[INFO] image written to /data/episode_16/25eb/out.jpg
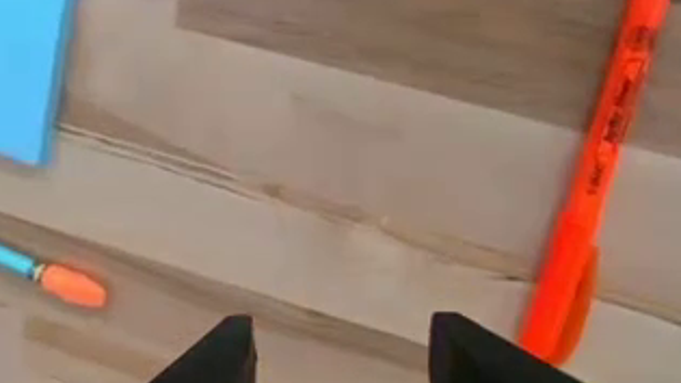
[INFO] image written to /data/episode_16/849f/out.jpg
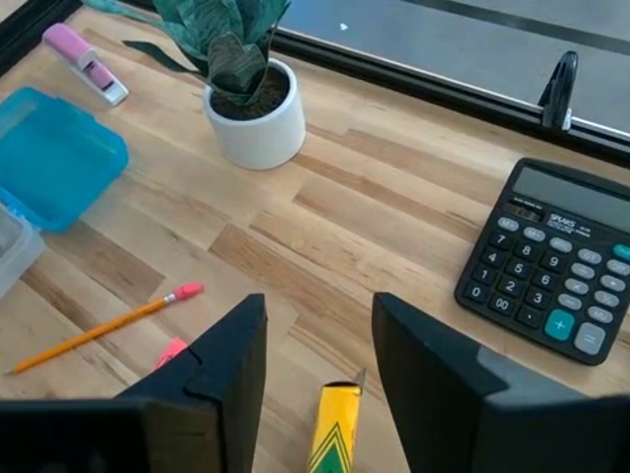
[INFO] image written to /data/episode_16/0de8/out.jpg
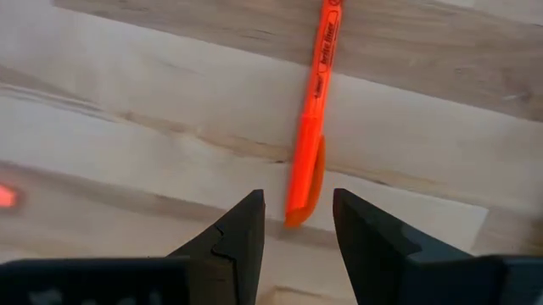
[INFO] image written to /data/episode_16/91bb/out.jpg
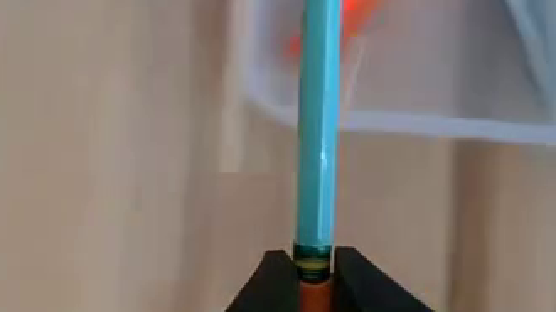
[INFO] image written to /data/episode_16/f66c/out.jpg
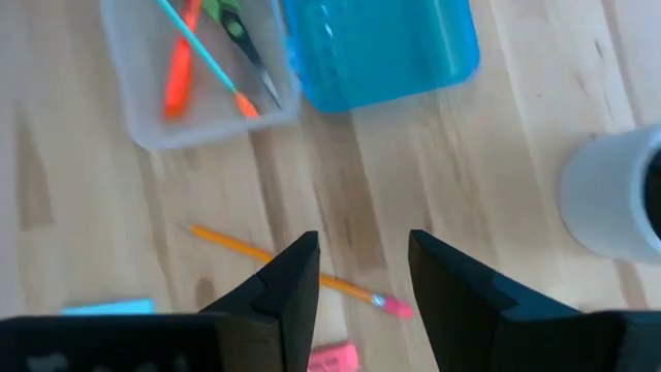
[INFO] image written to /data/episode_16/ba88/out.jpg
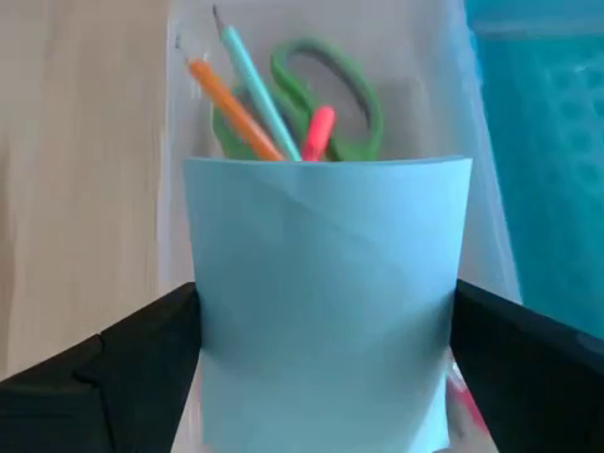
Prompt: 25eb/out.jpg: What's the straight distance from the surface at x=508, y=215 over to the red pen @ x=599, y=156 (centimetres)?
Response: 3.3 cm

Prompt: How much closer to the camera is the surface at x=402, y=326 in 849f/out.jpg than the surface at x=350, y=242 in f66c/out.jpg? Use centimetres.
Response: 18.8 cm

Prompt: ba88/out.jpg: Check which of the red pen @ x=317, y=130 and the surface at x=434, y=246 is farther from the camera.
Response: the red pen @ x=317, y=130

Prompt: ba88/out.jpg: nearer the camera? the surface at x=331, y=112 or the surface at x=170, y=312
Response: the surface at x=170, y=312

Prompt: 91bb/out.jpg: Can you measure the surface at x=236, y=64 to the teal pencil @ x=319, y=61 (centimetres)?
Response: 11.7 cm

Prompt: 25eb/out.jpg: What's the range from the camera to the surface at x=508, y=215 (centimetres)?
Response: 23.1 cm

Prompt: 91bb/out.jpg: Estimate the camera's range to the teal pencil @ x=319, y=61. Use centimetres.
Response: 9.4 cm

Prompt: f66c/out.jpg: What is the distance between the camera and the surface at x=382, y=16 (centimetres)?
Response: 28.0 cm

